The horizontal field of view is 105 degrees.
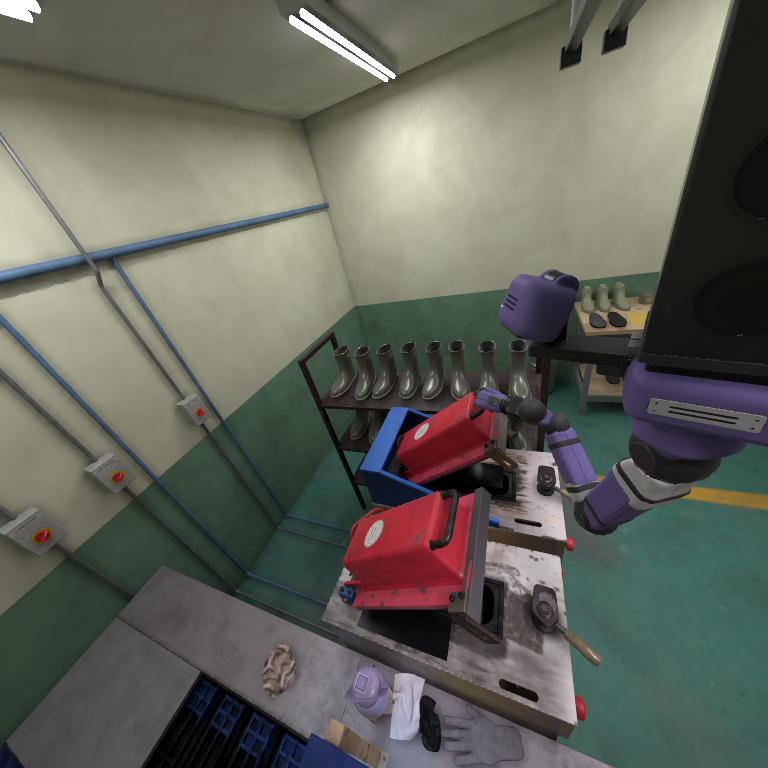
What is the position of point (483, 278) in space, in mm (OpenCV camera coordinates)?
(1003, -1064, 2939)

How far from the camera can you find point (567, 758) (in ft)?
2.65

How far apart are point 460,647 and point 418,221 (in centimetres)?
309.4

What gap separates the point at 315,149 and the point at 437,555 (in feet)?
11.43

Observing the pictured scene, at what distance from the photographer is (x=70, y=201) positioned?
132.3 centimetres

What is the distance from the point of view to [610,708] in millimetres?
1310

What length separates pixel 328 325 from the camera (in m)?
3.15

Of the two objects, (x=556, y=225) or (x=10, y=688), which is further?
(x=556, y=225)

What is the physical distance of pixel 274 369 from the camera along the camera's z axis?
96.47 inches

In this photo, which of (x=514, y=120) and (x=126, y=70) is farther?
(x=514, y=120)

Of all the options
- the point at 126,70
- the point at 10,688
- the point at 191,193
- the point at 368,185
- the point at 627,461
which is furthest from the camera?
the point at 368,185

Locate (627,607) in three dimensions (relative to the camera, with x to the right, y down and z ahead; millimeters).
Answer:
(1316, 1208, 1576)

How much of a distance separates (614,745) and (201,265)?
3.20m

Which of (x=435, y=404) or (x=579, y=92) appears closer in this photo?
(x=435, y=404)

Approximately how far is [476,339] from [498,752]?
303.4 cm

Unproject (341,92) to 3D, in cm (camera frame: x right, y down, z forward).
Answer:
(-34.1, -234.2, 234.2)

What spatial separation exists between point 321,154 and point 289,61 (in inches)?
45.80

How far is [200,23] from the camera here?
123.0 centimetres

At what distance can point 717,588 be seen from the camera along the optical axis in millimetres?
1557

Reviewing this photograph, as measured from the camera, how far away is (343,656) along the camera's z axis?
1106mm

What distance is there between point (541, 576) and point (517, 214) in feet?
8.90

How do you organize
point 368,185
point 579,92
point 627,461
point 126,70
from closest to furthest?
point 627,461 < point 126,70 < point 579,92 < point 368,185

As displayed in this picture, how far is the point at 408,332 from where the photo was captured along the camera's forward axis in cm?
358.5
